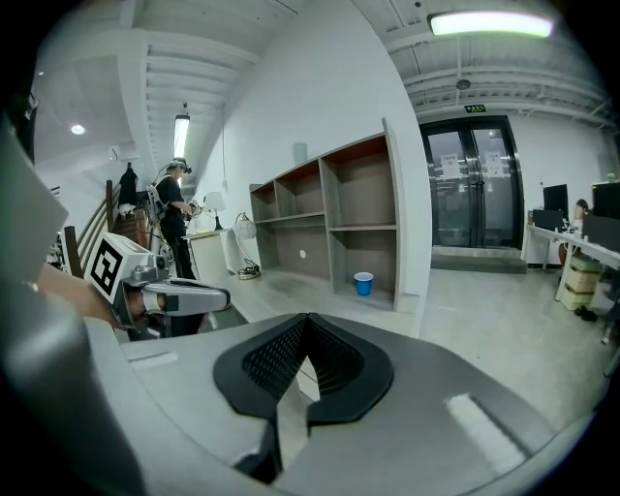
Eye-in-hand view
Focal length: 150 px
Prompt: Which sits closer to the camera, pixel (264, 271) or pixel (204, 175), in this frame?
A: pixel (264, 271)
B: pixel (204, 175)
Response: A

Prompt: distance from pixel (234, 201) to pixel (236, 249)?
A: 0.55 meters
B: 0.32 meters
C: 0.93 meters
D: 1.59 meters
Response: A

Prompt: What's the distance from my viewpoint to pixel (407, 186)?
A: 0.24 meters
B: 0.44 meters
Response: B

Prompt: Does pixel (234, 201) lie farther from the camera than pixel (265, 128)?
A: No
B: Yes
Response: B

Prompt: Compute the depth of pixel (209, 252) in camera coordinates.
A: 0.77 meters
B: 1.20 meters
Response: B

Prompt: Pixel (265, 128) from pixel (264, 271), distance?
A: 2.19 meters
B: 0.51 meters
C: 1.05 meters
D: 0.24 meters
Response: C

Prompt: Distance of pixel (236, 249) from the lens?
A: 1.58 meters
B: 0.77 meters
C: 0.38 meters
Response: A

